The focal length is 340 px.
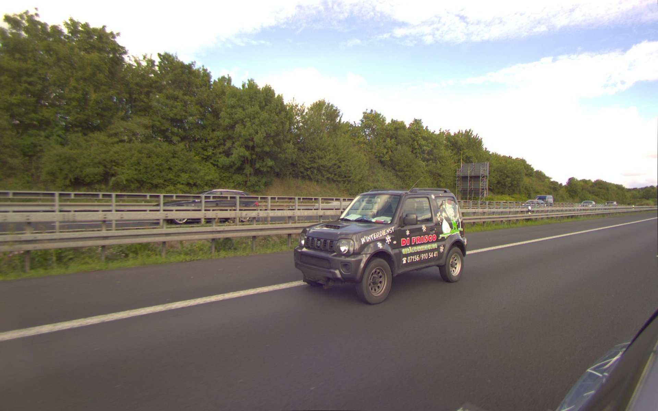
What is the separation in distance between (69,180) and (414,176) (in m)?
40.8

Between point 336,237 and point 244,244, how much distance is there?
611 cm

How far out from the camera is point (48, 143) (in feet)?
79.5

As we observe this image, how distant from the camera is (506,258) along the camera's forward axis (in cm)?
894

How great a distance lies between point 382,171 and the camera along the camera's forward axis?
4932 centimetres

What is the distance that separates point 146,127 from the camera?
1122 inches

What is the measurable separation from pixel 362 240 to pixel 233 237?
605cm

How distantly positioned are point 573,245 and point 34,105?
36.9 m

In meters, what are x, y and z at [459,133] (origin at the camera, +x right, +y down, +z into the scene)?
(26.49, -12.95, 66.79)

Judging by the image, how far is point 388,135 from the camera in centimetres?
5819

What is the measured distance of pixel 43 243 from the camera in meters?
6.83

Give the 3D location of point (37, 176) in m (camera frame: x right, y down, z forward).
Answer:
(-20.18, -1.69, 23.92)

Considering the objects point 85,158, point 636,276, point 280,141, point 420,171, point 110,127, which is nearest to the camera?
point 636,276

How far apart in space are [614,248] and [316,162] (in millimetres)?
32549

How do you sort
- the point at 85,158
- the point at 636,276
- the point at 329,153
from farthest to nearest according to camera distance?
the point at 329,153
the point at 85,158
the point at 636,276

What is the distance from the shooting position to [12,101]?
23.3 metres

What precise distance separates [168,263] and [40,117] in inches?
975

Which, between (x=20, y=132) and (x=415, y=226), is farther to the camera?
(x=20, y=132)

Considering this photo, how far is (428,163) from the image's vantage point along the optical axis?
58.4m

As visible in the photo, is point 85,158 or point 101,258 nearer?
point 101,258

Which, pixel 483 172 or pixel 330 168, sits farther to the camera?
pixel 483 172

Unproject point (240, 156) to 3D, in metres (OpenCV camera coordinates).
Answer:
(-7.57, -3.91, 30.64)

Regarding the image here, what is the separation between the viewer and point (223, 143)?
112ft
